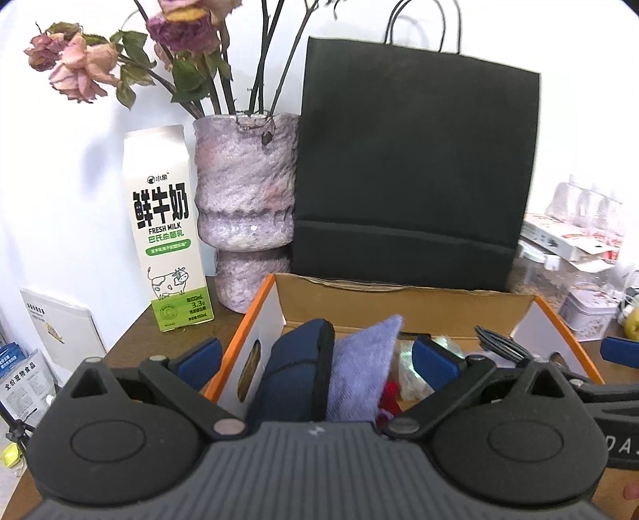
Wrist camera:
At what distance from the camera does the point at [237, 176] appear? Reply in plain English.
28.3 centimetres.
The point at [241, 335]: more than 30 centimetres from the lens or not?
No.
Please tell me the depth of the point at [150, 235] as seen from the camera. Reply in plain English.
27.7 centimetres or so.
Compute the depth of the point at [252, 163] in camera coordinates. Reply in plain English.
27.9 centimetres from the camera.
